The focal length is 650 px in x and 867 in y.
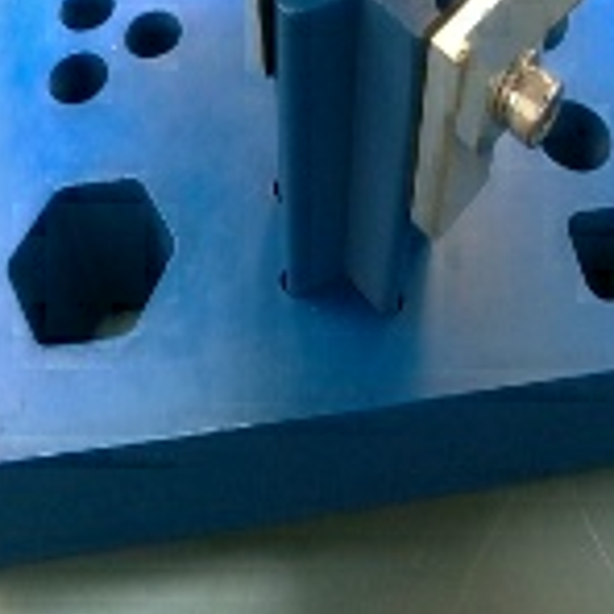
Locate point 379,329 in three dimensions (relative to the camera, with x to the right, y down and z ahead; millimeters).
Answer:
(18, 4, 161)

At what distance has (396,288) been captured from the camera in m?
0.153

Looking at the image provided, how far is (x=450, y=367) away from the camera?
0.514 feet

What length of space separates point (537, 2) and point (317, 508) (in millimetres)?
122

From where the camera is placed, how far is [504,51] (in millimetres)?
103

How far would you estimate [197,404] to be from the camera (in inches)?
6.07

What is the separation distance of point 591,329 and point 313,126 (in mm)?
83

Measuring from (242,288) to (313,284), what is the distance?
19mm

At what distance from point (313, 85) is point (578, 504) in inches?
5.16

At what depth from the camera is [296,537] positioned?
0.629ft

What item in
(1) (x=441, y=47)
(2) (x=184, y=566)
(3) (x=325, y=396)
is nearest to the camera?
(1) (x=441, y=47)

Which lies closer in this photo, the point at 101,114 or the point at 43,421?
the point at 43,421

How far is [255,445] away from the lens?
0.158m

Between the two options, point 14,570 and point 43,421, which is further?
point 14,570

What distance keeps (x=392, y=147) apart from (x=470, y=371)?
53mm

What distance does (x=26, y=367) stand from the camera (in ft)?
0.529

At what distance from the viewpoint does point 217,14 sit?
21.3cm

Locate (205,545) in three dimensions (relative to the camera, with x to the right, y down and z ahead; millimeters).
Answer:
(-29, 51, 192)

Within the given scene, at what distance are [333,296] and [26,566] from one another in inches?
4.19

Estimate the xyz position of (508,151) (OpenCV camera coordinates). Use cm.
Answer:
(5.9, -3.4, 18.5)

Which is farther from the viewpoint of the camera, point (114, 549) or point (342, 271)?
point (114, 549)

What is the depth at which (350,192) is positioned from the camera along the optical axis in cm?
14.4

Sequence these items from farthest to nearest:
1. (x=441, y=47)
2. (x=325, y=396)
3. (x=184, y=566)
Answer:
1. (x=184, y=566)
2. (x=325, y=396)
3. (x=441, y=47)
